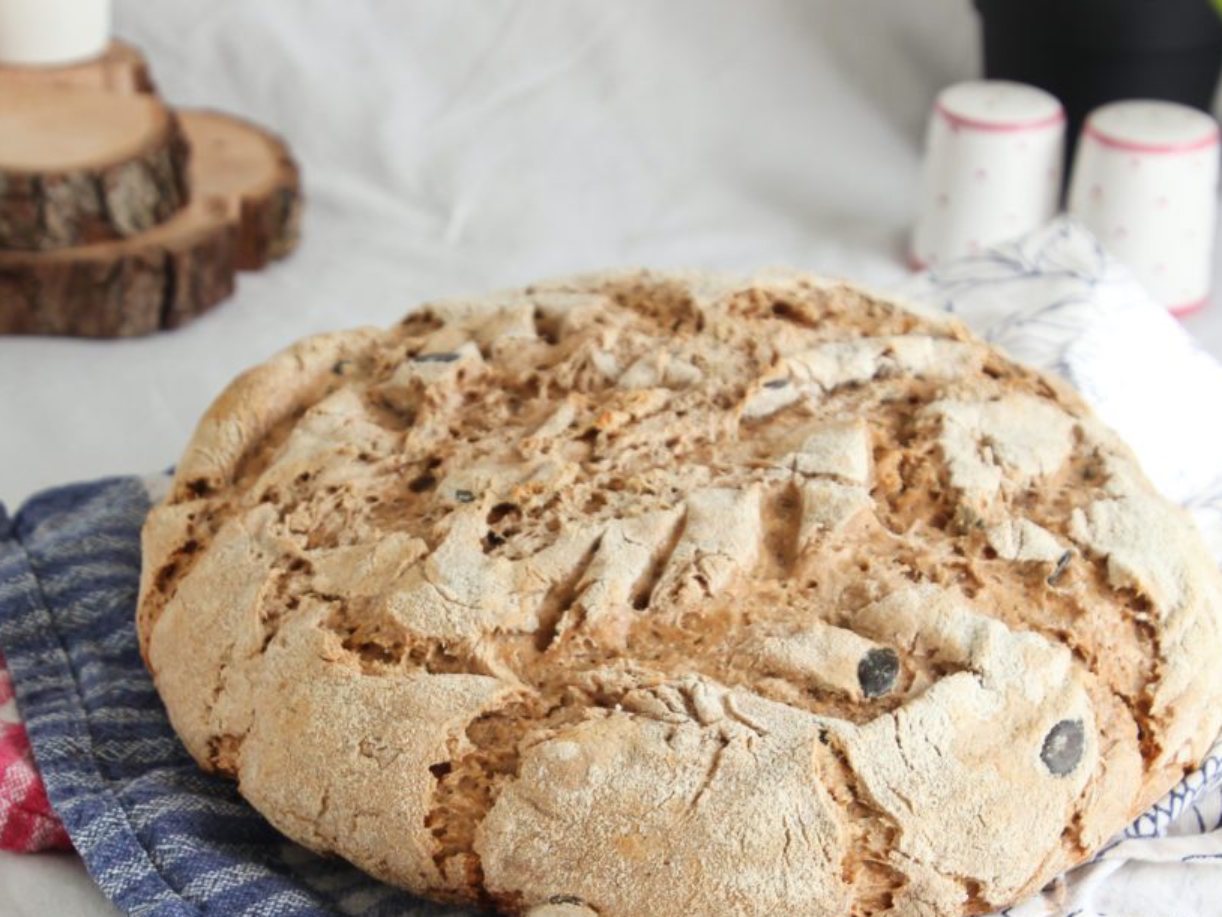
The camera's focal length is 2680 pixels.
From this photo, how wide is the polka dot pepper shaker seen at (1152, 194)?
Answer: 0.047 meters
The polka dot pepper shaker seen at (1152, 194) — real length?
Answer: 0.070 meters
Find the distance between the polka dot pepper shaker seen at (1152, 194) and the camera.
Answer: 0.843 meters
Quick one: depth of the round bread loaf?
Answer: 0.593 meters
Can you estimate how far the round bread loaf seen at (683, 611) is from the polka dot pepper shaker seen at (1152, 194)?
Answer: 0.314 meters
